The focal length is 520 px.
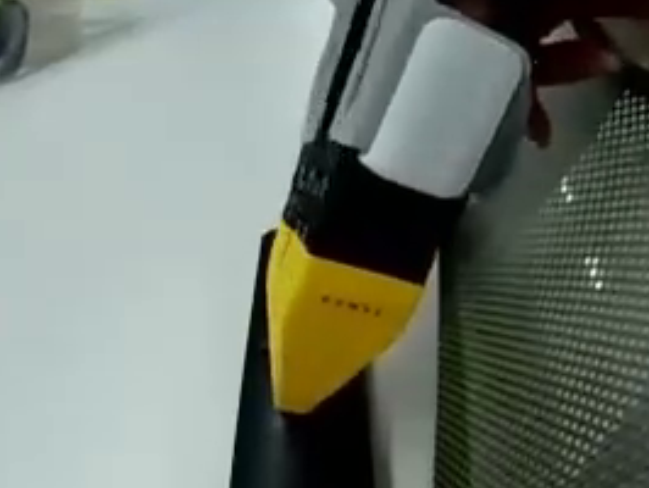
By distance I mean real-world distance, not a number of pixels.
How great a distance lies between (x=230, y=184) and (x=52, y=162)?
131mm

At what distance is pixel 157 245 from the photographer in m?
0.225

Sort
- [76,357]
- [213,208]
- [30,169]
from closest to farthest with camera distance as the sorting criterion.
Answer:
[76,357], [213,208], [30,169]

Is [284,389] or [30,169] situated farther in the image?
[30,169]

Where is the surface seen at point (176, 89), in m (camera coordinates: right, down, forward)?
(-0.121, -0.128, 0.400)

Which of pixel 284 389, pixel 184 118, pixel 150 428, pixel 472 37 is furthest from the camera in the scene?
pixel 184 118

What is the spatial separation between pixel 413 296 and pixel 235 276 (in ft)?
0.400

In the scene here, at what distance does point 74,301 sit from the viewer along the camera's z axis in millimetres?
194

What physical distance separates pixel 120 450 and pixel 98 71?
42.7cm

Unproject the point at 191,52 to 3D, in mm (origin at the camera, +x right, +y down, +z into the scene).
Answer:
(-137, -201, 501)

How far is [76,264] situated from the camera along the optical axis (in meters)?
0.213

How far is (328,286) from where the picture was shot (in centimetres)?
9.9

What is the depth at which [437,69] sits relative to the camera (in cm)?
7.9

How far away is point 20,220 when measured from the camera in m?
0.243

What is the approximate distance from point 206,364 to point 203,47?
0.435m

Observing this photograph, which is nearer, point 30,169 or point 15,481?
point 15,481

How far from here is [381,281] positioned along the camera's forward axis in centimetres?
9.8

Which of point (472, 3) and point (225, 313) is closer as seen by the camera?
point (472, 3)

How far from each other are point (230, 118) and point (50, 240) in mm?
160

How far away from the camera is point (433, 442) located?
146 mm

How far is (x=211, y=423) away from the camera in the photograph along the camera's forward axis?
0.496ft

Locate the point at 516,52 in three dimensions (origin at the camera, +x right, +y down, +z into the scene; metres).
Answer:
(0.032, -0.032, 0.077)
